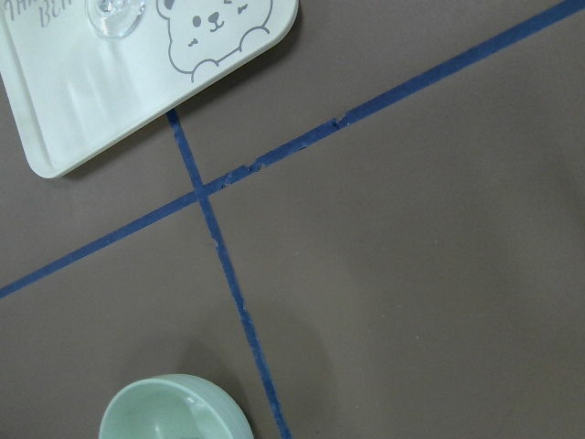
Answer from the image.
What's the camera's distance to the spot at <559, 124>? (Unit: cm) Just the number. 26.2
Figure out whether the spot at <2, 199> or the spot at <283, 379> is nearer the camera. spot at <283, 379>
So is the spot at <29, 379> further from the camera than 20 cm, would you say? yes
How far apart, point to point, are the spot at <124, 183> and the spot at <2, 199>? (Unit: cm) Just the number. 17.2
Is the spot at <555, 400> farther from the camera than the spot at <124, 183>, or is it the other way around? spot at <124, 183>
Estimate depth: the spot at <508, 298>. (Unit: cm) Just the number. 27.7
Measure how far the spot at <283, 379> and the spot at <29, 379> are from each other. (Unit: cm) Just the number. 30.0
